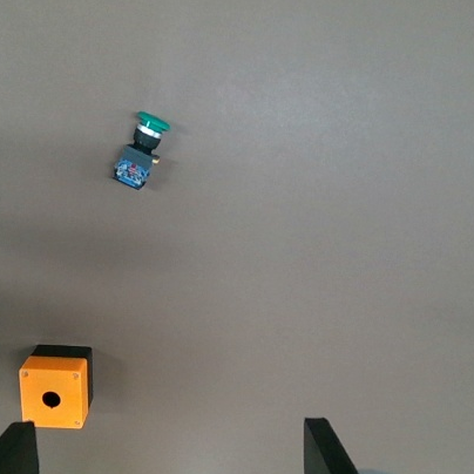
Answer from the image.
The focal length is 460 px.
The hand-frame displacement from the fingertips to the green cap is 1.4 inches to the left, 6.7 inches up and 13.3 inches forward.
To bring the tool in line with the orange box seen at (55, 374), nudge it left.
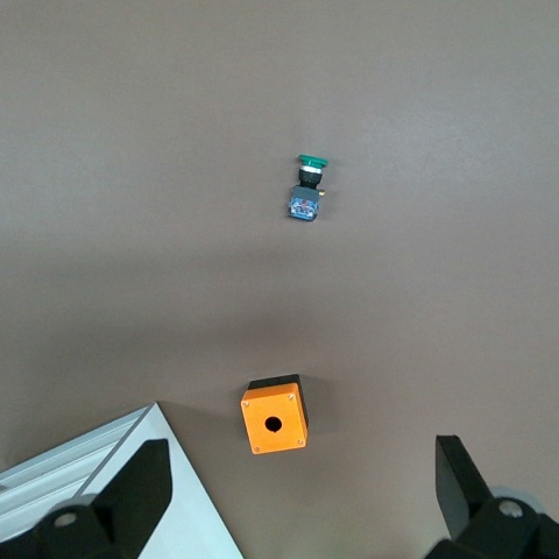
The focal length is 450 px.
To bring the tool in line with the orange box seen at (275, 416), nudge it left.
